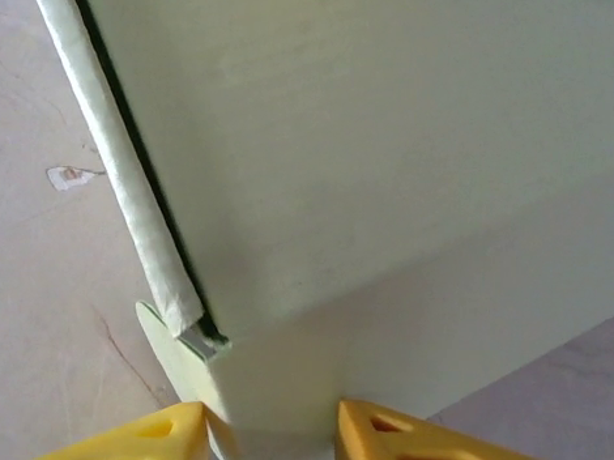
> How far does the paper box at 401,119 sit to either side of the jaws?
right: 0.8 inches
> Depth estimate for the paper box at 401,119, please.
3.2 inches
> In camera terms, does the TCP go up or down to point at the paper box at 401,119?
up
